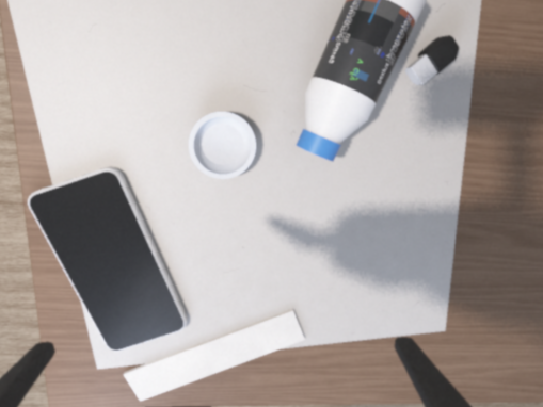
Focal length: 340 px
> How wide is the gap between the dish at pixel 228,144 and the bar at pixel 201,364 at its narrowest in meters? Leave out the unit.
0.139
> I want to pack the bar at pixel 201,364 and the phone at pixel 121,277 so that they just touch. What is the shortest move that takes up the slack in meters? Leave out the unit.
0.024
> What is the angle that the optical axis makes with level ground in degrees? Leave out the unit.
71
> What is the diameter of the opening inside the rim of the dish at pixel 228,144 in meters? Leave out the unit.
0.043
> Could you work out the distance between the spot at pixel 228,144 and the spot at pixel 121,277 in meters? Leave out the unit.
0.143
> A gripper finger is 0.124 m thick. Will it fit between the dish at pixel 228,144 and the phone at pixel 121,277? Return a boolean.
False
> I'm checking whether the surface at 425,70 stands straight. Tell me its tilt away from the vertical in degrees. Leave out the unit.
90
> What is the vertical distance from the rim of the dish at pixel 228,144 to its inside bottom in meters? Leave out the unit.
0.010
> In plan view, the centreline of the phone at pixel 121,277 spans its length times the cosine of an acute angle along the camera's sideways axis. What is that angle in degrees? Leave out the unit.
73
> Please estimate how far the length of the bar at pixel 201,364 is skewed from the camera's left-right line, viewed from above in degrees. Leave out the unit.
20
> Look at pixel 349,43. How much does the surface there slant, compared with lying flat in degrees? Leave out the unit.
40
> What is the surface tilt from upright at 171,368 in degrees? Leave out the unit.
90
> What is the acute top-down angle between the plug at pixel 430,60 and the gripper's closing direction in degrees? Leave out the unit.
40
